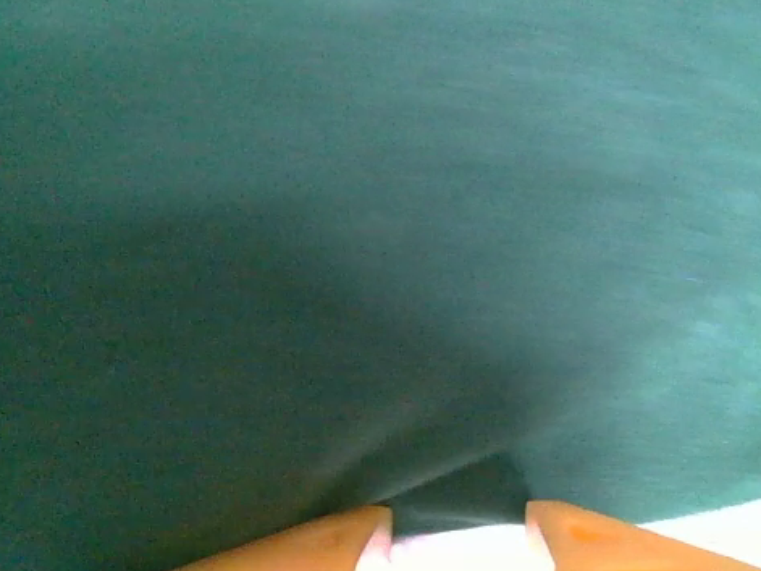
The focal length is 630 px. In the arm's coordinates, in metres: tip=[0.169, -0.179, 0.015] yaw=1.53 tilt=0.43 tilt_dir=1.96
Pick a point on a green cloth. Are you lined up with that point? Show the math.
Green cloth: pixel (454, 215)
Going straight down, the gripper lands at: (448, 519)
Gap right in the picture: about 0.000 m
Gap up in the picture: about 0.046 m
Picture right, in the arm's axes = (cos(yaw), sin(yaw)) = (cos(1.53), sin(1.53)) = (0.041, 0.999)
Picture up, in the arm's axes = (-sin(yaw), cos(yaw)) = (-0.999, 0.041)
Move = gap right * picture right + gap up * picture up = 0.000 * (0.041, 0.999) + 0.046 * (-0.999, 0.041) = (-0.046, 0.002) m
Goal = tip + move = (0.169, -0.179) + (-0.046, 0.002) = (0.123, -0.177) m
Length of the move = sqrt((-0.046)^2 + 0.002^2) = 0.046 m
Lined up (within 0.02 m)? 0.046 >= 0.02, so no
